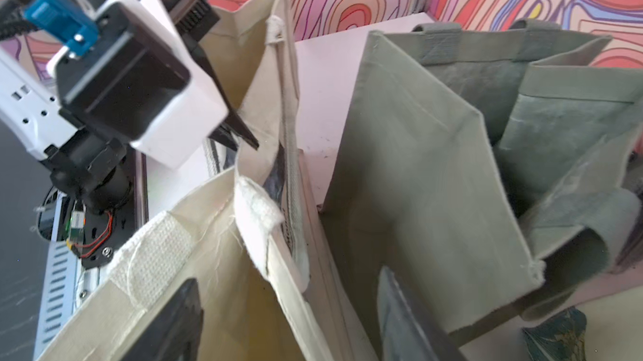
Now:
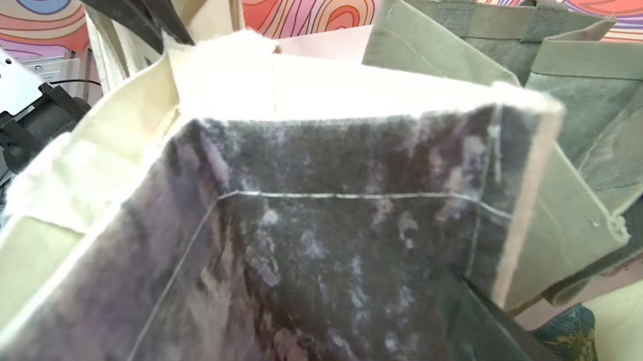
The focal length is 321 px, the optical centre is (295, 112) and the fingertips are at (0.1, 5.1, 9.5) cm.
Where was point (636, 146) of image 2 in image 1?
[594, 181]
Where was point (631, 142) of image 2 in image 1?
[593, 176]
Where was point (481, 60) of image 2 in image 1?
[452, 98]
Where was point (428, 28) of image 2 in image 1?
[407, 66]
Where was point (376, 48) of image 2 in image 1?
[366, 77]
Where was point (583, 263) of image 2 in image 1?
[512, 298]
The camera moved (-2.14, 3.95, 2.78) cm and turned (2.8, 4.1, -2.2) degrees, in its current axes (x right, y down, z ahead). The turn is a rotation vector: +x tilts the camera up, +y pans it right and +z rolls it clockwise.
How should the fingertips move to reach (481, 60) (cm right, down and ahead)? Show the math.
Match in image 1: (452, 98)
Lens distortion: small
Without the rotation = (452, 98) rotated by (-2.8, -4.1, 2.2) degrees = (424, 119)
Parallax in y = 119 - 60 = 59 px
Pixels from centre = 119 - 112 = 7 px
Depth = (focal length * move down - pixels from centre * move ahead) / parallax = (321 * 3.95 - 7 * 2.78) / 59 = (1267.95 - 19.46) / 59 = 1248.49 / 59 = 21.2 cm
Right of the camera: about 12.3 cm
Down from the camera: about -3.2 cm
Offset = (right, down, depth) - fingertips = (12.3, -3.2, 21.2) - (0.1, 5.1, 9.5) = (12.2, -8.3, 11.7) cm
Would the fingertips close on that exact spot? no
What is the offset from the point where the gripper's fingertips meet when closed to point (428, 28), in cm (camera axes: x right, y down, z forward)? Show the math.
Match in image 1: (407, 66)
Lens distortion: small
Without the rotation = (407, 66) rotated by (-2.8, -4.1, 2.2) degrees = (383, 87)
Parallax in y = 87 - 28 = 59 px
Pixels from centre = 87 - 112 = -25 px
Depth = (focal length * move down - pixels from centre * move ahead) / parallax = (321 * 3.95 - (-25) * 2.78) / 59 = (1267.95 - (-69.5)) / 59 = 1337.45 / 59 = 22.7 cm
Right of the camera: about 9.4 cm
Down from the camera: about -5.6 cm
Offset = (right, down, depth) - fingertips = (9.4, -5.6, 22.7) - (0.1, 5.1, 9.5) = (9.3, -10.7, 13.2) cm
Would the fingertips close on that exact spot? no
